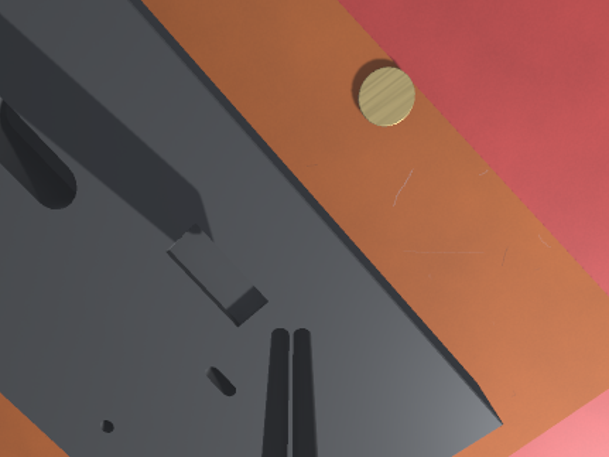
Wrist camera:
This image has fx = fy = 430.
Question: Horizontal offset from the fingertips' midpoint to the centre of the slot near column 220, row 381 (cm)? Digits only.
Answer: 3.6

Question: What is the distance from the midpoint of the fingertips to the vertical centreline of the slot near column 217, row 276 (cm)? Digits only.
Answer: 3.0

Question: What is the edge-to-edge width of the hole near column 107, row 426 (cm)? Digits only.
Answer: 0.5

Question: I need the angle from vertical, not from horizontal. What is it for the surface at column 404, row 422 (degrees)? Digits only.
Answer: 90

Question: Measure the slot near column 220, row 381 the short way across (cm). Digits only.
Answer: 0.5

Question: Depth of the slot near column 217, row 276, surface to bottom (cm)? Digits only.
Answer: 0.3

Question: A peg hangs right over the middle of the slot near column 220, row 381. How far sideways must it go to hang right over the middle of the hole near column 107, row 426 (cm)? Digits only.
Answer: 5.0

